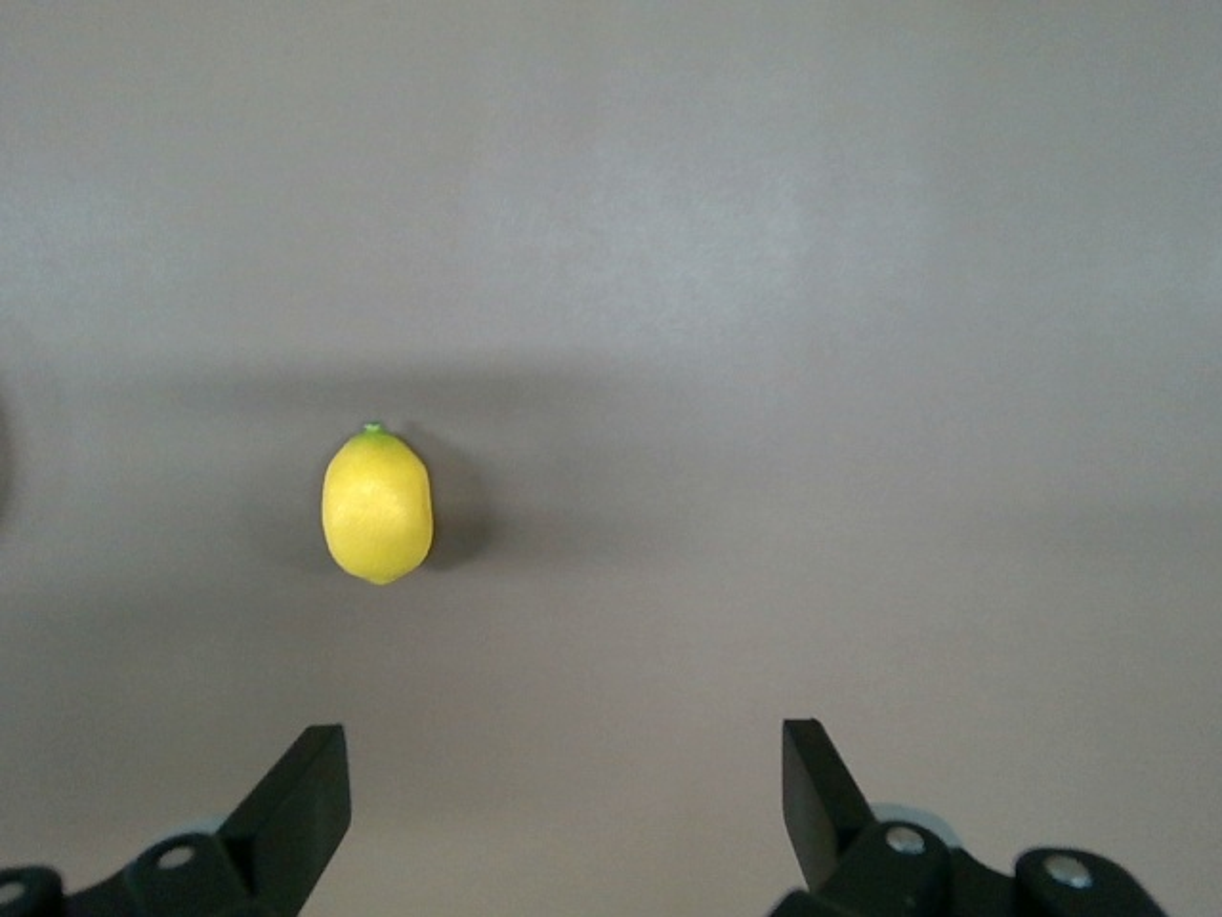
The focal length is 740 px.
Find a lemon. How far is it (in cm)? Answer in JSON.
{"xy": [375, 486], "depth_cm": 40.2}
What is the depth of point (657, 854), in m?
0.51
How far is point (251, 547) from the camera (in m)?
0.46
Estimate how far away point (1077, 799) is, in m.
0.52
